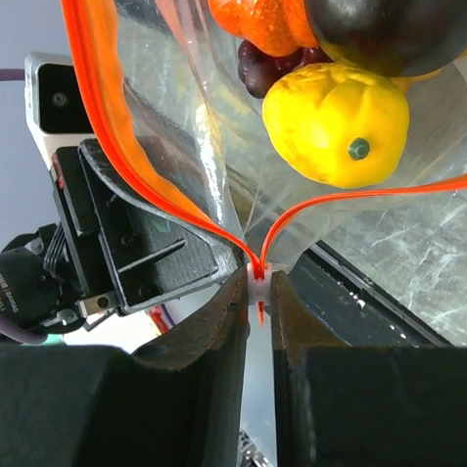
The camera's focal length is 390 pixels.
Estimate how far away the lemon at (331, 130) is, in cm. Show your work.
True size ≈ 4.7 cm
Opposite edges: (315, 180), (353, 66)
Apparent size = √((353 − 315)² + (180 − 66)²) = 120 px
Depth = focal length × true size ÷ apparent size = 390 × 4.7 ÷ 120 = 15.3 cm
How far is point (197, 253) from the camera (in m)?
0.18
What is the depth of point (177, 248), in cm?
18.4
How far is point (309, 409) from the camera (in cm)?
3.1
